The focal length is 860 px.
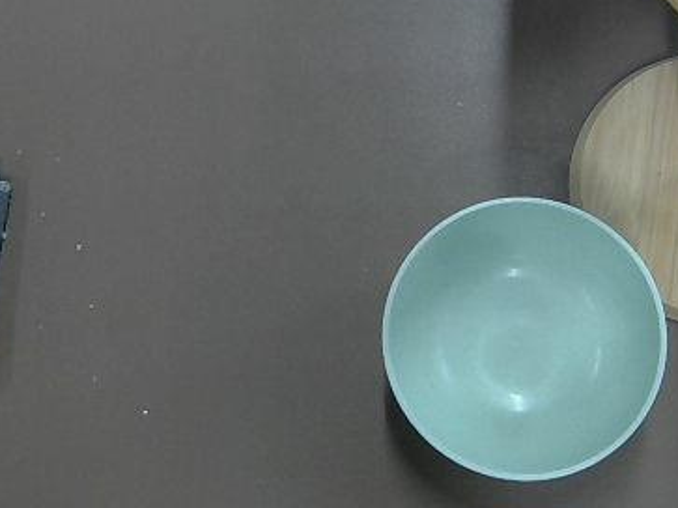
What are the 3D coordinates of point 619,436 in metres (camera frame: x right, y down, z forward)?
(0.129, 0.084, 0.388)

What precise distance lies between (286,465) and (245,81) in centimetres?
22.0

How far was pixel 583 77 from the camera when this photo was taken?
480 millimetres

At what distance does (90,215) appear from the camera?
1.684 ft

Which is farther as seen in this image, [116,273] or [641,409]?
[116,273]

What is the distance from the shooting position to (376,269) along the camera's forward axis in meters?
0.48

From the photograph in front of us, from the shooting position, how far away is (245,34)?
0.52 meters

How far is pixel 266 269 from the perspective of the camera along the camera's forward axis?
1.610 feet

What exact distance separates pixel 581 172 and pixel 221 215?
0.20 m

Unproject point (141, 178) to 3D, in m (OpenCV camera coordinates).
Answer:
(-0.113, -0.044, 0.513)

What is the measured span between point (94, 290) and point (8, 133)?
111 mm

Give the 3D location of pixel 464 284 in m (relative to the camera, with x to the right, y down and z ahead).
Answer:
(0.065, 0.016, 0.447)

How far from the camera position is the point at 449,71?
0.49 metres

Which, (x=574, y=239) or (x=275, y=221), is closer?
(x=574, y=239)

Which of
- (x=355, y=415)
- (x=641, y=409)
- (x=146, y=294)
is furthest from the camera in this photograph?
(x=146, y=294)

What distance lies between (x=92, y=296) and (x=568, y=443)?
0.27m

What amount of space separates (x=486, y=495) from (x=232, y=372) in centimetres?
15.2

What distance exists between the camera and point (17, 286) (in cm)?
51.2

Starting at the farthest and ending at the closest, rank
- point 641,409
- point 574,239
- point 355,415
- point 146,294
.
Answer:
point 146,294
point 355,415
point 574,239
point 641,409

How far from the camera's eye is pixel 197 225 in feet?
1.65

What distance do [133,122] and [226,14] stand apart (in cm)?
8.5

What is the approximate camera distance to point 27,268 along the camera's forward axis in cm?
51.4

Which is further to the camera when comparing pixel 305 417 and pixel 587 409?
pixel 305 417
